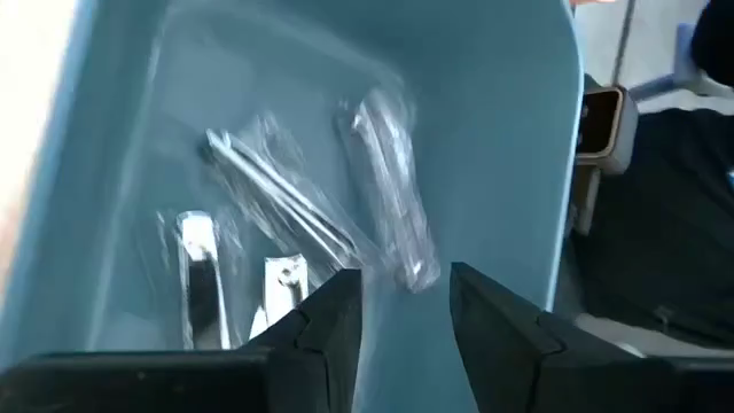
Along the approach axis only, how far from the fingertips to the wrapped silver toiletries at (x=385, y=182) in cm? Roughly is fine. around 6 centimetres
does the gripper's pointing line pass within 2.6 centimetres of the wrapped silver toiletries at (x=385, y=182) yes
